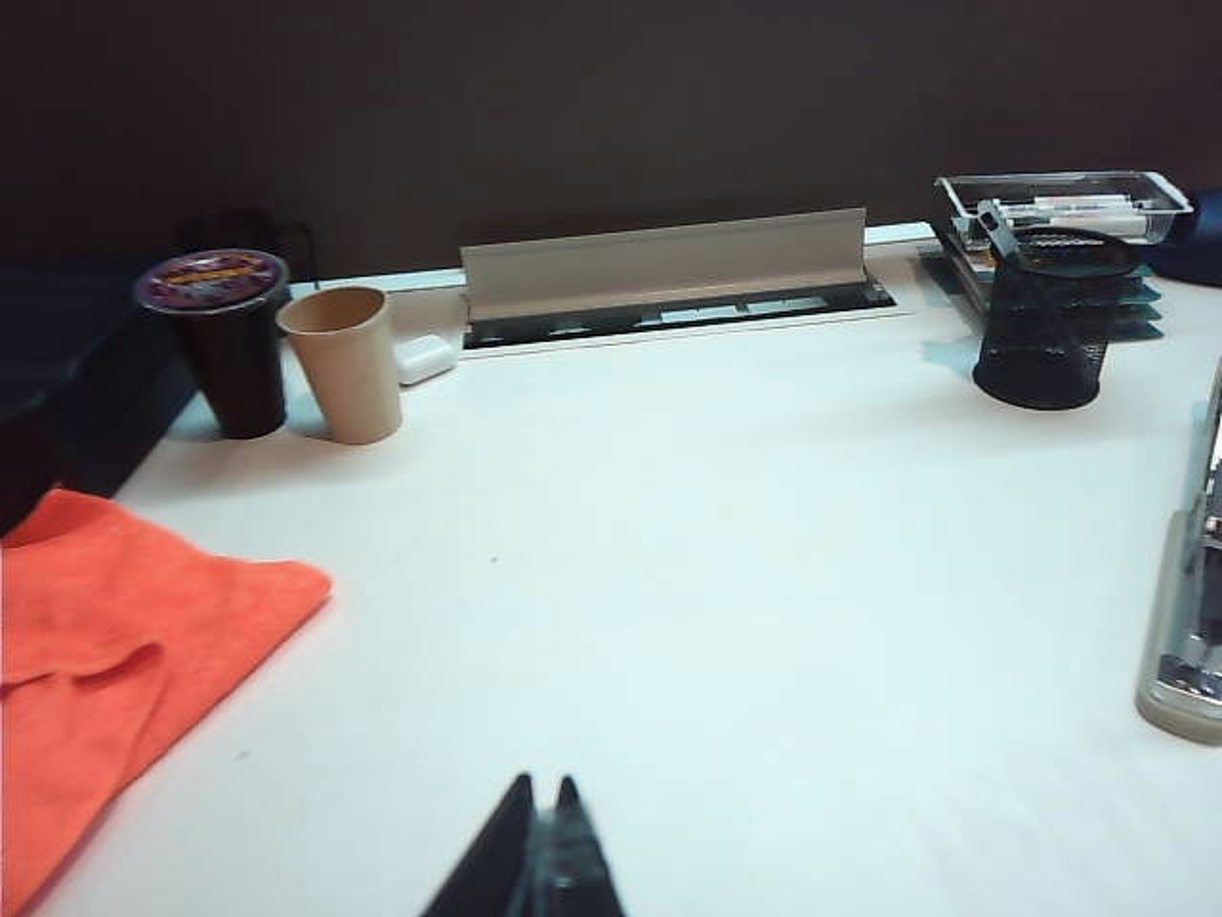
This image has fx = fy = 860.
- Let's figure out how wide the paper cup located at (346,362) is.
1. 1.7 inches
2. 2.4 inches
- 2
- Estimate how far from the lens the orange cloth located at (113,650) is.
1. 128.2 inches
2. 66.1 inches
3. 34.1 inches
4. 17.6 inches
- 4
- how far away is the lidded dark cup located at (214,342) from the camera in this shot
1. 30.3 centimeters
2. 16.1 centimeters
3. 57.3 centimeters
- 3
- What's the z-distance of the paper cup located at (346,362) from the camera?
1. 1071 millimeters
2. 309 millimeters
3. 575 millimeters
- 3
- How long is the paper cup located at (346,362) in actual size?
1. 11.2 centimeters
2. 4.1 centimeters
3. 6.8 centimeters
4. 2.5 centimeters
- 1
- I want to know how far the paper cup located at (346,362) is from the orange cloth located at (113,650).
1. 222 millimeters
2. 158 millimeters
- 1
